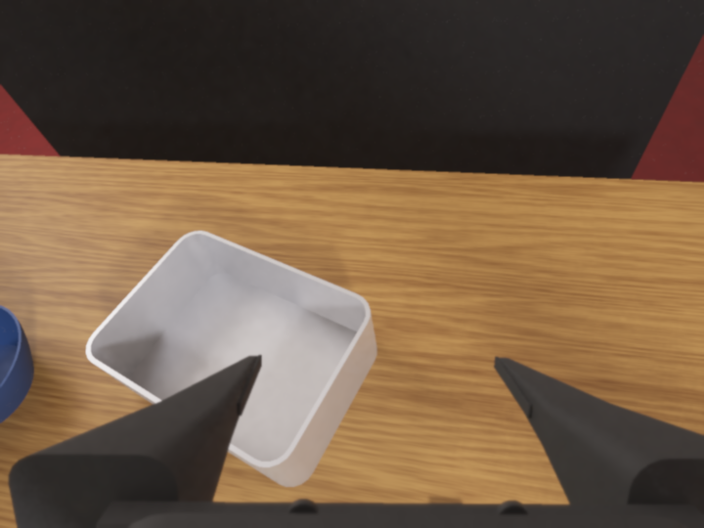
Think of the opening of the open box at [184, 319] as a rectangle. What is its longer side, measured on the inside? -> 179 mm
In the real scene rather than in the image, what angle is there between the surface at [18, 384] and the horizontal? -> 66°
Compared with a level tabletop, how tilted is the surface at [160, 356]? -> 0°
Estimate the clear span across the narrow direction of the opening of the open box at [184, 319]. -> 127 mm
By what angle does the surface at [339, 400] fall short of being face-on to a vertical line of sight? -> 90°
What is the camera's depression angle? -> 54°
